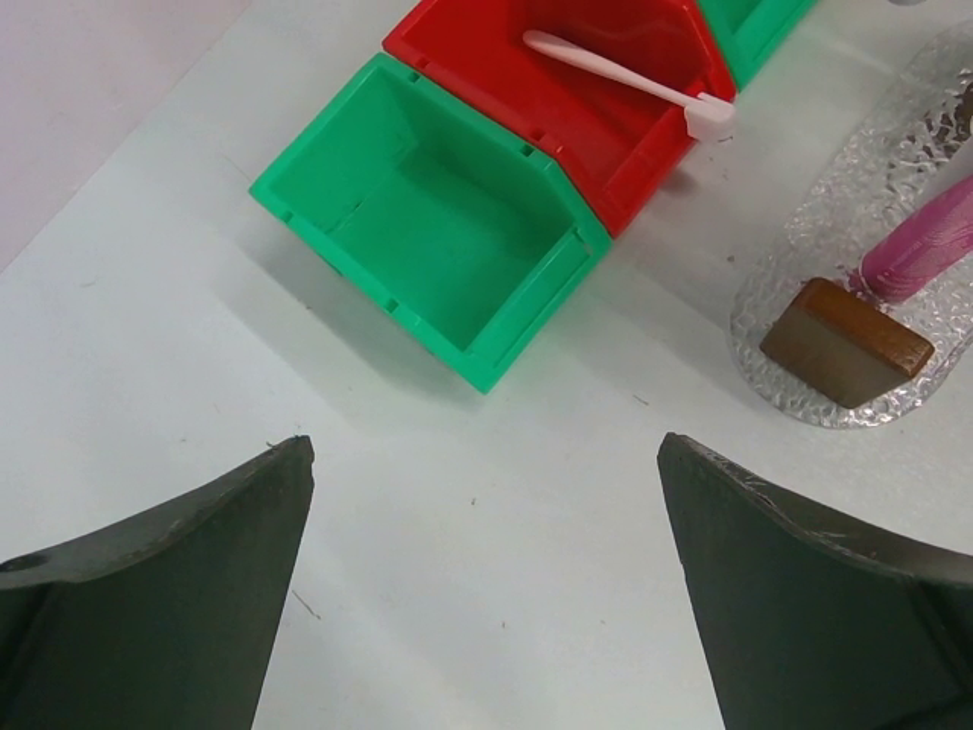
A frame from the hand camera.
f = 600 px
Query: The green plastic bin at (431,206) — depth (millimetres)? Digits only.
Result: 418
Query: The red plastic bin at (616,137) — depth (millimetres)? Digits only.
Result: 401
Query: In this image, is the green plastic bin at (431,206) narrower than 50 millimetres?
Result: No.
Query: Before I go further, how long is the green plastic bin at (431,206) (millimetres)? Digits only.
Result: 187
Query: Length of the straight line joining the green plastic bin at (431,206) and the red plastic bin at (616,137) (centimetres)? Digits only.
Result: 13.5
